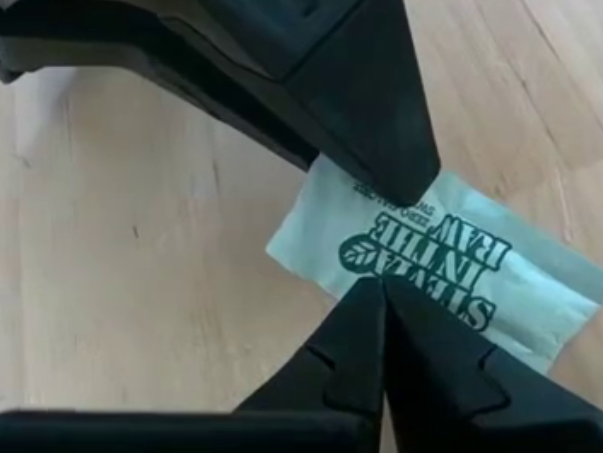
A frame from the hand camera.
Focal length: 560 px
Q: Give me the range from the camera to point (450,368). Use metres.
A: 0.069 m.
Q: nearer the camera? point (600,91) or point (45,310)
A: Point (600,91).
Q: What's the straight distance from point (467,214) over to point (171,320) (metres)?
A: 0.066 m.
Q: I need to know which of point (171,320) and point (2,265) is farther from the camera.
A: Point (2,265).
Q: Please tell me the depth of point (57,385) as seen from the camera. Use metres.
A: 0.125 m.
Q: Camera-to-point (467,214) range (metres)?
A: 0.106 m.
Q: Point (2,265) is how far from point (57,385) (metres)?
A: 0.037 m.
